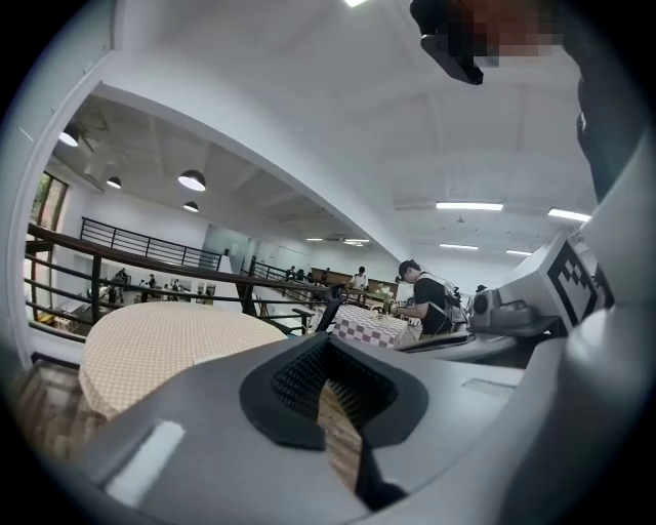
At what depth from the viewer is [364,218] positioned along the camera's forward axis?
3.08m

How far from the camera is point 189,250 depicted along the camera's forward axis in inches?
219.44

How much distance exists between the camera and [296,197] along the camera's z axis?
5.70 meters

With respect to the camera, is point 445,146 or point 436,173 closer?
point 445,146

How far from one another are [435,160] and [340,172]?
206.0 cm

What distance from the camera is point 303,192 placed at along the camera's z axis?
2.01 metres

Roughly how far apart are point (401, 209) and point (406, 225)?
123.6 cm

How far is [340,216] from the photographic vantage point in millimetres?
2657

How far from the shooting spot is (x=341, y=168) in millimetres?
2467

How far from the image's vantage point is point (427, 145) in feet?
7.17

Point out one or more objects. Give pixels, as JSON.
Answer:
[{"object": "railing", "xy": [155, 269]}]

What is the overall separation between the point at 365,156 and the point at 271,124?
223.3 centimetres

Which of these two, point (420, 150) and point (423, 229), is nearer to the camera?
point (420, 150)

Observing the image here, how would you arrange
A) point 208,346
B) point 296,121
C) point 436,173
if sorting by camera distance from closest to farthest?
point 208,346 < point 296,121 < point 436,173

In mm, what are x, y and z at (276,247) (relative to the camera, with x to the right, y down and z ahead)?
(-2692, -698, 7979)

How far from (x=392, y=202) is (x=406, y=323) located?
3.63 m

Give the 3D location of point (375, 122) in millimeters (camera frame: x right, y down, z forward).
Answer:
(838, -2381, 2069)

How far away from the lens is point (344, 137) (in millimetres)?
2434
